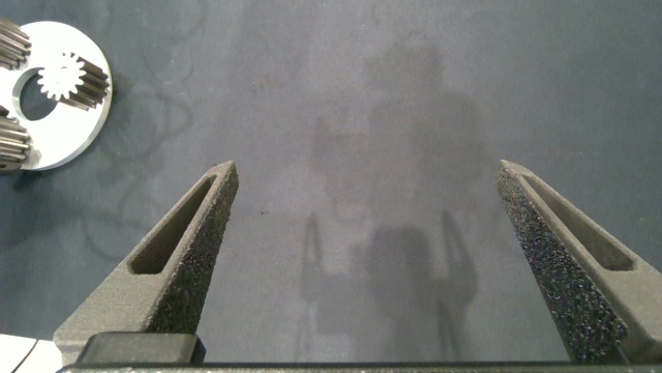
In terms of distance to the camera, which is greater: pixel column 122, row 151 or pixel column 617, row 121? Answer: That's pixel column 122, row 151.
Find the depth of pixel column 372, row 75. Answer: Pixel column 372, row 75 sits about 277 millimetres away.
Checking: how far is pixel column 469, row 230 from my camera right now? Answer: That's 254 millimetres.
Has pixel column 322, row 200 got more than 120 millimetres of space between it and the camera? True or false? Answer: true
What depth does the camera see pixel column 64, row 76 at? Answer: Roughly 270 millimetres.
Pixel column 447, row 259: less than 100 millimetres from camera? True or false? Answer: false
